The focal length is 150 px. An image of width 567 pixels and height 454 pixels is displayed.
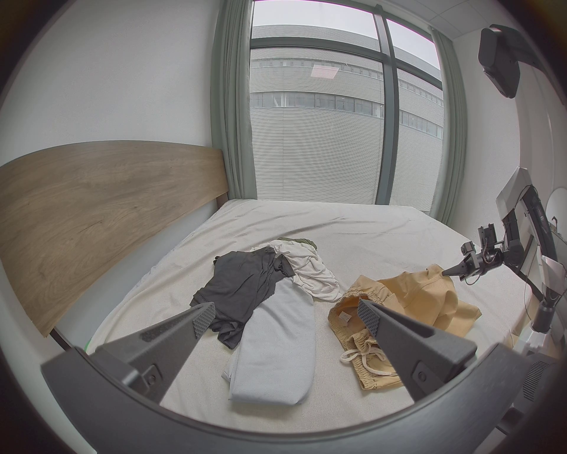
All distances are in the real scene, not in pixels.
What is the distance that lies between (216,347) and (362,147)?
5.897 ft

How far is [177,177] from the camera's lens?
673mm

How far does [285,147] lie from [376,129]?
981 mm

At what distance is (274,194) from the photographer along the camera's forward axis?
1517mm

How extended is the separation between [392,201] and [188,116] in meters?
2.007

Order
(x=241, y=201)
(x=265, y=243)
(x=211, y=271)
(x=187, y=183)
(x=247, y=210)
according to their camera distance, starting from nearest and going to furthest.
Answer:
(x=211, y=271), (x=265, y=243), (x=187, y=183), (x=247, y=210), (x=241, y=201)

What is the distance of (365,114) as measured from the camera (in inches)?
47.67

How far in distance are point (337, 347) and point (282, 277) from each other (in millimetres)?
249

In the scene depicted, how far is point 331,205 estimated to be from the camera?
1.303 m

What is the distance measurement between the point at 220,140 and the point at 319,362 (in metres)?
1.535

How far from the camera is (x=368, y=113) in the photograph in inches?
47.44

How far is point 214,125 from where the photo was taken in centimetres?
112.3

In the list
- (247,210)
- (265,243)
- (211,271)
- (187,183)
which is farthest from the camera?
(247,210)

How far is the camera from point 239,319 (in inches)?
12.26

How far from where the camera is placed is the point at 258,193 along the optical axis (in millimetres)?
1505

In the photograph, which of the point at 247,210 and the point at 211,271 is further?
the point at 247,210

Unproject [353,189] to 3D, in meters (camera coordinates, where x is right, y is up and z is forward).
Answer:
(0.746, 0.401, 1.507)

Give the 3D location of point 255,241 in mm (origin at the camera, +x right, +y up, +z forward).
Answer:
(-127, -64, 694)

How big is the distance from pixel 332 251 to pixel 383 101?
173.2cm

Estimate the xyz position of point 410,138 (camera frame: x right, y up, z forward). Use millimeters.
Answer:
(1337, 940, 1172)

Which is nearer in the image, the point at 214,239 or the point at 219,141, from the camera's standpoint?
the point at 214,239

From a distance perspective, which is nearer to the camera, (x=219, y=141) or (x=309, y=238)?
(x=309, y=238)

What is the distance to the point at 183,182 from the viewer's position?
730 millimetres
